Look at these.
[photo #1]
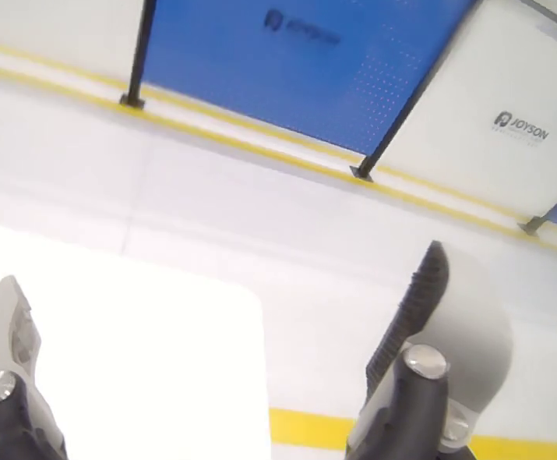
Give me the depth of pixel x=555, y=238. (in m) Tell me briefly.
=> Looks like 2.87 m.
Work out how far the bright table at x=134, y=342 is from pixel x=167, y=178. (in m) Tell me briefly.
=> Around 1.34 m.
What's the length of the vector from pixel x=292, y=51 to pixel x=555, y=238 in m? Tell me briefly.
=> roughly 2.30 m
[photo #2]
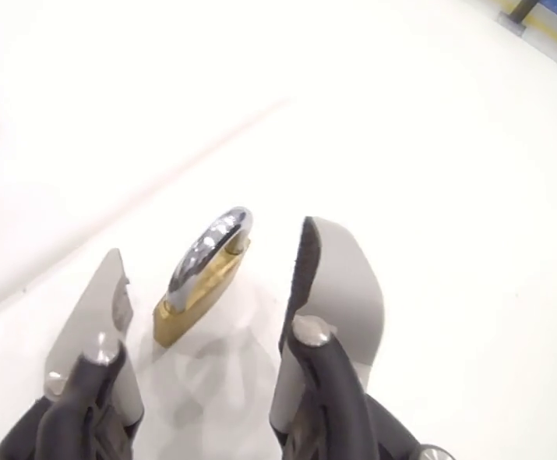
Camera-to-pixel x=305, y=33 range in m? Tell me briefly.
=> Estimated at 0.27 m.
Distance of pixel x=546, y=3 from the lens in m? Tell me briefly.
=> 1.69 m, roughly.
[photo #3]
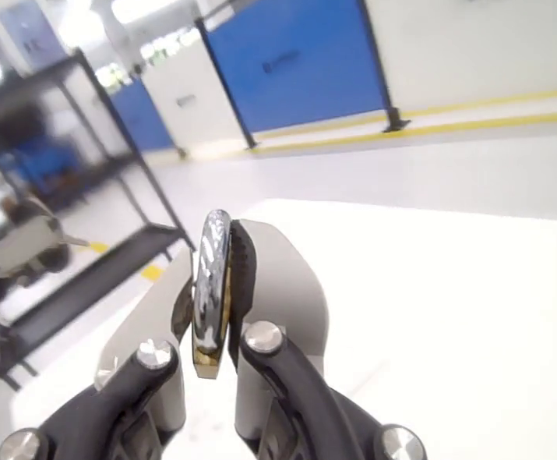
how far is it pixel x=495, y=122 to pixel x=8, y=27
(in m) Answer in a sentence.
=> It's about 2.69 m.
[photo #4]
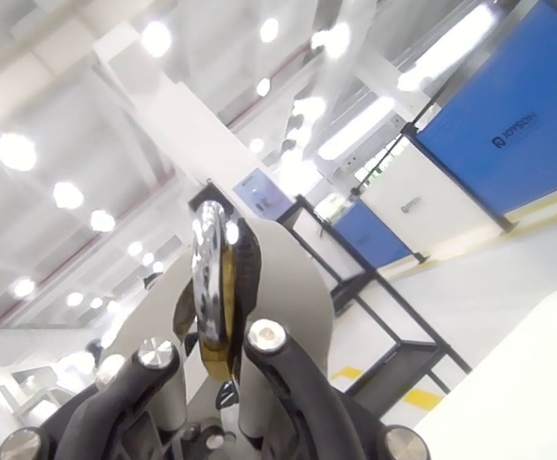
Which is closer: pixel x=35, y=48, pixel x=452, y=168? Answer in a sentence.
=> Pixel x=35, y=48 is closer to the camera.
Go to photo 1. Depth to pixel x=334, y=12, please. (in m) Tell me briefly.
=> 1.86 m.
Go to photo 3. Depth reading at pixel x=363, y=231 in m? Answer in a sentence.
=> The depth is 0.55 m.
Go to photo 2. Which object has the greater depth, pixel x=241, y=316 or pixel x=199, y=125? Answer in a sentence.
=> That's pixel x=199, y=125.
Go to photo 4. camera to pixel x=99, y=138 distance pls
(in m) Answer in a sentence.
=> The depth is 3.61 m.
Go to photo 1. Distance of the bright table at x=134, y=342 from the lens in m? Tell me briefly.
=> Approximately 0.36 m.
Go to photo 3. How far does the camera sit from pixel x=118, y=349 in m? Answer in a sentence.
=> It's about 0.08 m away.
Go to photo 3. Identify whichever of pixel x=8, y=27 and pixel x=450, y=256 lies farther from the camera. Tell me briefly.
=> pixel x=8, y=27
